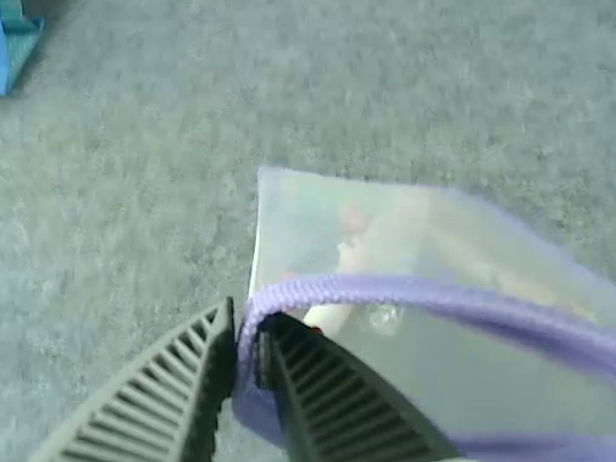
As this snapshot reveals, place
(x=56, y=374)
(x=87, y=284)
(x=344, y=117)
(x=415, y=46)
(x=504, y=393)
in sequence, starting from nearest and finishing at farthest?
(x=504, y=393) < (x=56, y=374) < (x=87, y=284) < (x=344, y=117) < (x=415, y=46)

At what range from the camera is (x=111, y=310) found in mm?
292

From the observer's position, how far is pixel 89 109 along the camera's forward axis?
37.0cm

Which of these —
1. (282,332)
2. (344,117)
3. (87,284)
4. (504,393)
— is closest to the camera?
(282,332)

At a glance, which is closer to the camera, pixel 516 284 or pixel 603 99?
pixel 516 284

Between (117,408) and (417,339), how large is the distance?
0.182 m

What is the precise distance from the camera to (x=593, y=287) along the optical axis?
11.27 inches

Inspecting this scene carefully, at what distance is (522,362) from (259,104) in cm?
22.2

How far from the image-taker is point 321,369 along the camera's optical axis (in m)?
0.109

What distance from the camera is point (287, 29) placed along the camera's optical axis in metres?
0.402

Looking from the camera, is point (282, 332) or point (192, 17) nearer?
point (282, 332)

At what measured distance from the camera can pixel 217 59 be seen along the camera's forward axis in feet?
1.277

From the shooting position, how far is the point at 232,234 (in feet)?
1.028

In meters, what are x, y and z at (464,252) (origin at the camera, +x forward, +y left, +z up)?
(0.288, -0.080, -0.011)

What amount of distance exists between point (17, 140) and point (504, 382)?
326 millimetres

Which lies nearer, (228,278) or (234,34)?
(228,278)

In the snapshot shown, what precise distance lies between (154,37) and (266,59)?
9.0cm

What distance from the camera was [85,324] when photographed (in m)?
0.288

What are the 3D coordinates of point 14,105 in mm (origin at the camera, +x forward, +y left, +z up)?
(376, 206, 88)

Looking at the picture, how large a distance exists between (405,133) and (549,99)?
94mm

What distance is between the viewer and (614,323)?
26.9cm

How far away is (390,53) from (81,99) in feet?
0.712

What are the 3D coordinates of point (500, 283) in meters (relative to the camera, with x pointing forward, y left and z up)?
(0.283, -0.097, -0.026)
